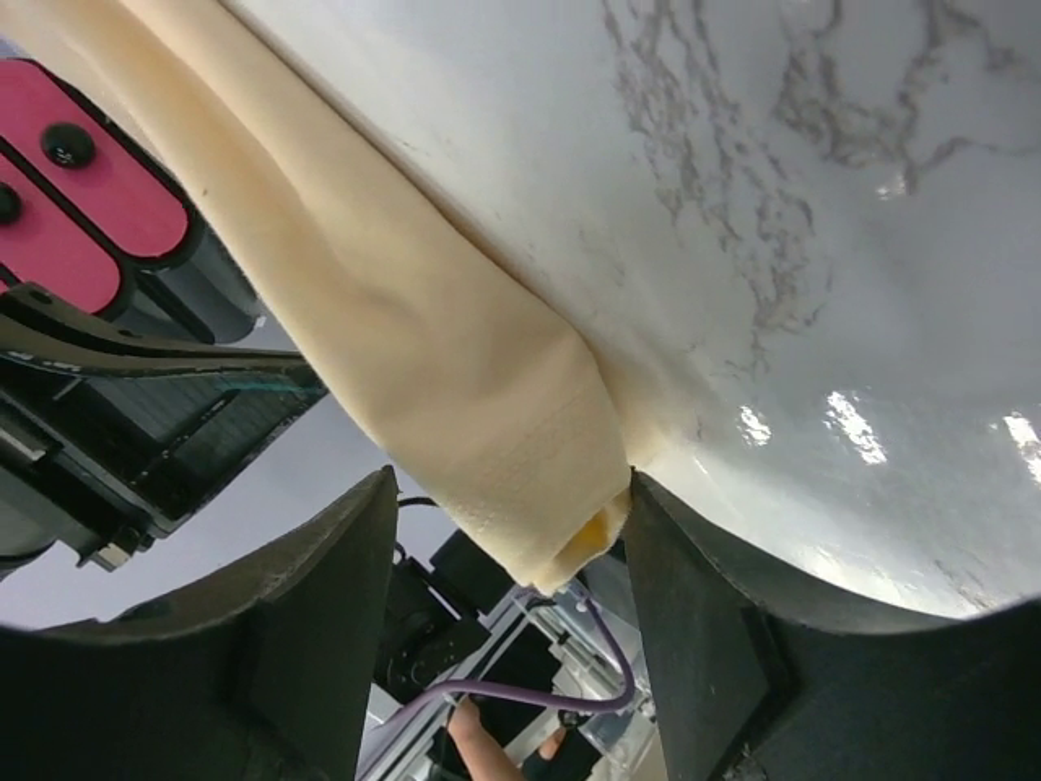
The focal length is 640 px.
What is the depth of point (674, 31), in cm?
7.0
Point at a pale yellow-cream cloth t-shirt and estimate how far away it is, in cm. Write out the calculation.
Location: (457, 370)
Endpoints: (271, 306), (402, 175)
Size in the image = √((402 - 271)² + (306 - 175)²) = 185 px
Real size ≈ 4.4 cm
Depth = focal length × real size / size in the image = 640 × 4.4 / 185 = 15.2 cm
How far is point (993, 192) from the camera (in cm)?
5.8
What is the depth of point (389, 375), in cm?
14.5
